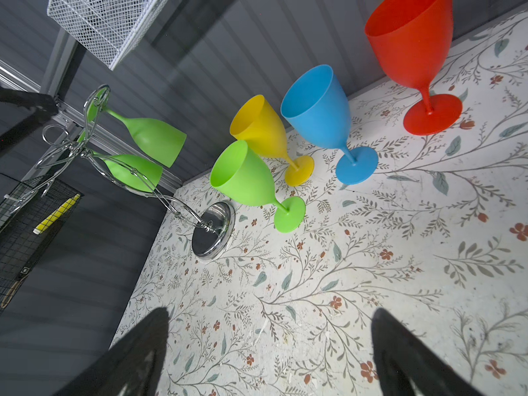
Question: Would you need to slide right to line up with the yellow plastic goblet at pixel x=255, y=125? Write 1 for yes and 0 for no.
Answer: 0

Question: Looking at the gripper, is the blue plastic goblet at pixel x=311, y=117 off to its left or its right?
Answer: Right

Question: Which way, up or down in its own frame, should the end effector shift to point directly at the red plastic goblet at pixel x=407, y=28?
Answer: Up

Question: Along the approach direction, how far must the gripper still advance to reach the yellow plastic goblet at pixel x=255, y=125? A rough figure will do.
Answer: 30 cm

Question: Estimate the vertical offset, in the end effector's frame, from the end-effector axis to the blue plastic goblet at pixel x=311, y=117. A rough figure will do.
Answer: 4 cm up

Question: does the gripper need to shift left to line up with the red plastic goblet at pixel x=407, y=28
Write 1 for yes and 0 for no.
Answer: 0

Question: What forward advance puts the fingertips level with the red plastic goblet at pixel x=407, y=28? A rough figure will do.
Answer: 21 cm

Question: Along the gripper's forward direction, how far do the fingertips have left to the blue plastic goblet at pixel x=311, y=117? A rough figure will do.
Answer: 23 cm

